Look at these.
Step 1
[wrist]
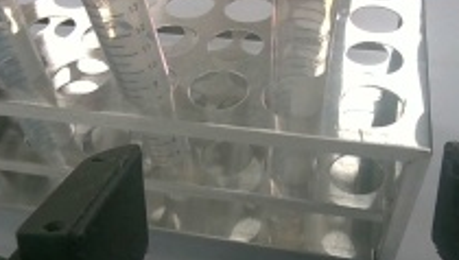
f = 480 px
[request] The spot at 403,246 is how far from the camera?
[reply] 18.7 centimetres or so.
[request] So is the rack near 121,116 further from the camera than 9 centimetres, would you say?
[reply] Yep
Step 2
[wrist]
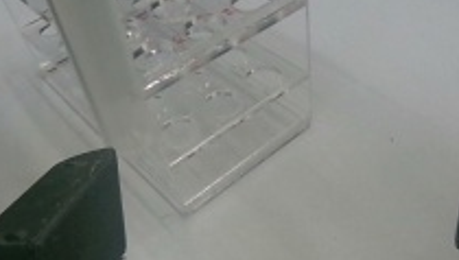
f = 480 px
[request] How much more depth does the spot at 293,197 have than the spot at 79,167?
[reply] It's 11.8 centimetres deeper.
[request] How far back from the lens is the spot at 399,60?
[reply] The spot at 399,60 sits about 26.6 centimetres away.
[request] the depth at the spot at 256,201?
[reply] Close to 21.1 centimetres.
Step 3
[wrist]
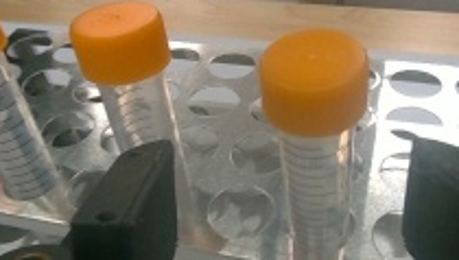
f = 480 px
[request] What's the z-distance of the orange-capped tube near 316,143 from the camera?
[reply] Roughly 9.5 centimetres from the viewpoint.
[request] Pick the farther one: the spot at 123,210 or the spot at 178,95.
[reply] The spot at 178,95 is the farther one.
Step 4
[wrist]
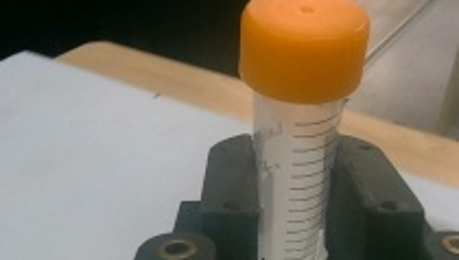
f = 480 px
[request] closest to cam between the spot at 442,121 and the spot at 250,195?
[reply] The spot at 250,195, by the look of it.
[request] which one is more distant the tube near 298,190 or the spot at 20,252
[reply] The more distant is the spot at 20,252.
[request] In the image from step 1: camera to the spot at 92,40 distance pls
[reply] Somewhere near 17.7 centimetres.
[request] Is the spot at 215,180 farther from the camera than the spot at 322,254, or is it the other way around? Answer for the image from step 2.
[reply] The spot at 215,180 is further away.
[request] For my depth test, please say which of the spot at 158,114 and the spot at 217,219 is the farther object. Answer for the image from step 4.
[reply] The spot at 158,114 is deeper.
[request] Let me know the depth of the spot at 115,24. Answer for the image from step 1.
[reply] The depth is 13.1 centimetres.
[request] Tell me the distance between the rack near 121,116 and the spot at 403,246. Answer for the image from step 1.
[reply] Somewhere around 12.2 centimetres.
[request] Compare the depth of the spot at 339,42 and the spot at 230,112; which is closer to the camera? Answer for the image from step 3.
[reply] The spot at 339,42 is in front.
